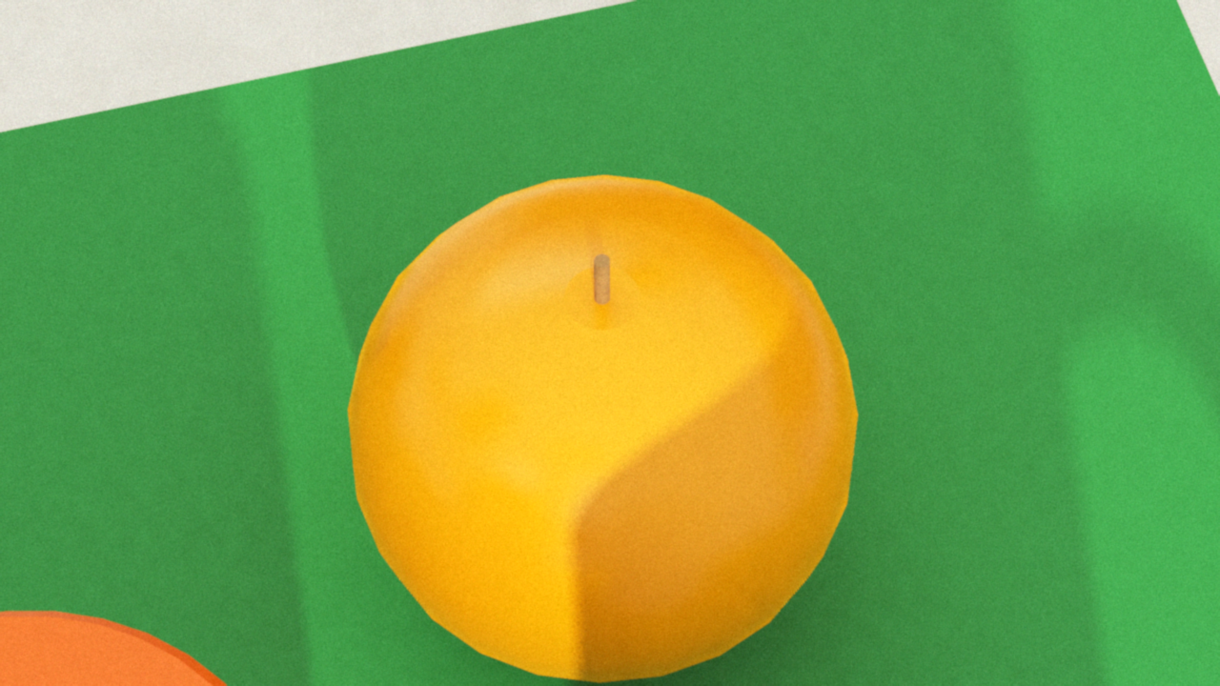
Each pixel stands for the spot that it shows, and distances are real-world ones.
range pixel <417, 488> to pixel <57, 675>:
8.6 centimeters.
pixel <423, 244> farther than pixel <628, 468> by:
10.8 centimeters.
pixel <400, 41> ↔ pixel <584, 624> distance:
126.8 centimeters.
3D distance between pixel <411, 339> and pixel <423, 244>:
9.2 centimeters.
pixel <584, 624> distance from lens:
56.9 centimeters.
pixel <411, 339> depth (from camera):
57.4 centimeters.
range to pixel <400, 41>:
181.9 centimeters.
